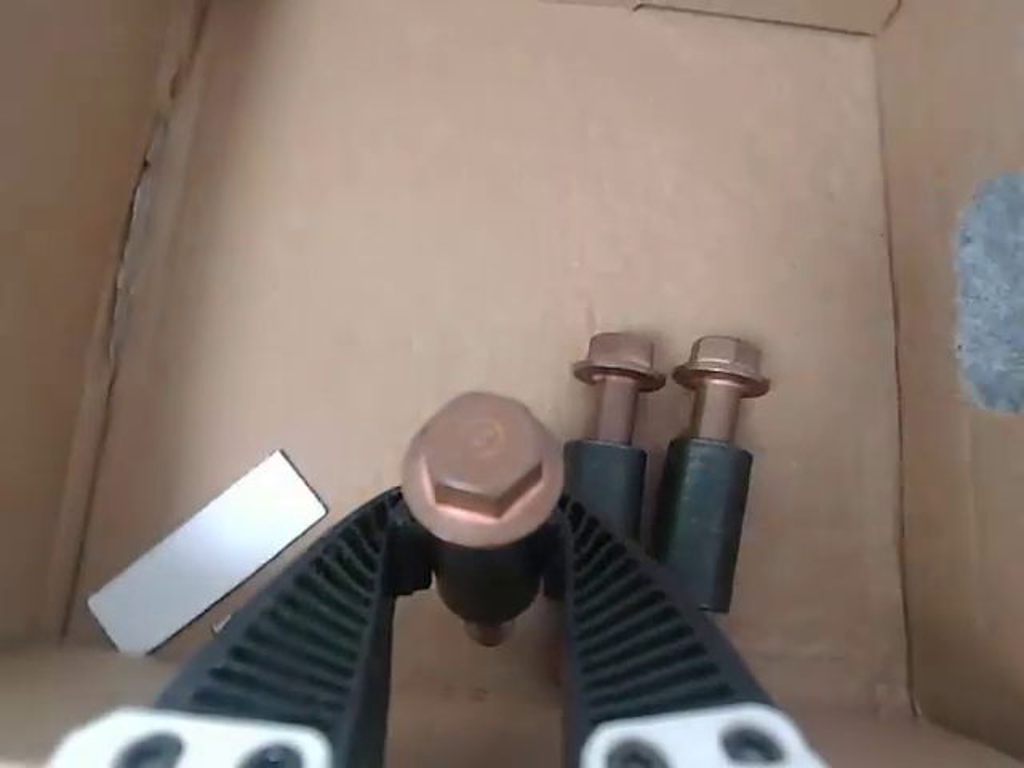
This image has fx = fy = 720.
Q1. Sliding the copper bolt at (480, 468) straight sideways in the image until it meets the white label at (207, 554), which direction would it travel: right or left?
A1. left

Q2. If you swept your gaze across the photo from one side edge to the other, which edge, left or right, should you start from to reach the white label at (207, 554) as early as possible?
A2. left

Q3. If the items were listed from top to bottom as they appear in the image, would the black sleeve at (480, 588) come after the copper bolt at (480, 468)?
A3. yes

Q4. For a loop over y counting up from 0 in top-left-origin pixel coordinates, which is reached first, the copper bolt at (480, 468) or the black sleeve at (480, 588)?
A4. the copper bolt

